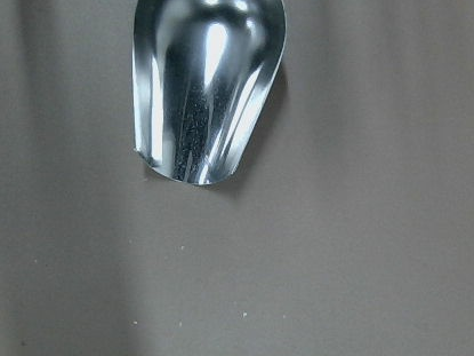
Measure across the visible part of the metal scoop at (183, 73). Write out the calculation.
Actual size ≈ 9.1 cm
Endpoints: (133, 73), (275, 73)
Apparent size = 275 − 133 = 142 px
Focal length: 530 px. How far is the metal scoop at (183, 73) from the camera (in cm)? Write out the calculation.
Distance = focal length × actual size / apparent size = 530 × 9.1 / 142 = 34.0 cm
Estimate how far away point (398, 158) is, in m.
0.375
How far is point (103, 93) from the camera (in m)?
0.364
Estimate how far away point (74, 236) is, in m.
0.367
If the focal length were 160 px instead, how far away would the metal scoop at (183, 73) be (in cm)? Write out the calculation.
Distance = focal length × actual size / apparent size = 160 × 9.1 / 142 = 10.3 cm
